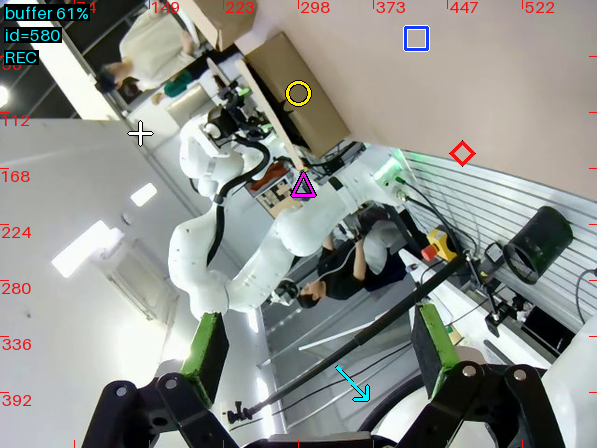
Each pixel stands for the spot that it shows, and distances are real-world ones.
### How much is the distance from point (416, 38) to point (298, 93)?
Roughly 1.2 ft.

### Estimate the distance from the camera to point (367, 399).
11.2 ft.

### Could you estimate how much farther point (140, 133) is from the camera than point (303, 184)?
Point (140, 133) is 8.8 ft farther back.

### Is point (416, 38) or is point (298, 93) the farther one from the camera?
Point (298, 93) is more distant.

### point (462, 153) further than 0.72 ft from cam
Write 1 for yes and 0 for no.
1

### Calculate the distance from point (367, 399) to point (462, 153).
approx 12.2 ft

